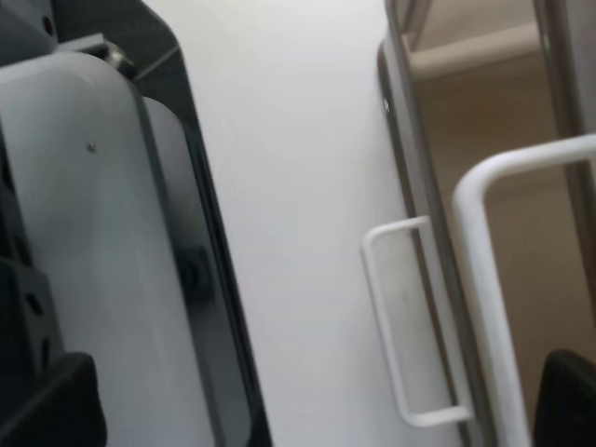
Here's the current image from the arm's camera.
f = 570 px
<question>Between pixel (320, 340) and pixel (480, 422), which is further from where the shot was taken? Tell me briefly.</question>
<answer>Pixel (320, 340) is further away.</answer>
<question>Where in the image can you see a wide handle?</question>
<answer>(484, 280)</answer>
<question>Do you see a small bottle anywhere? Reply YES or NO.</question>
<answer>NO</answer>
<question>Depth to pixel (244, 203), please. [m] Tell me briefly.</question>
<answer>Close to 0.352 meters.</answer>
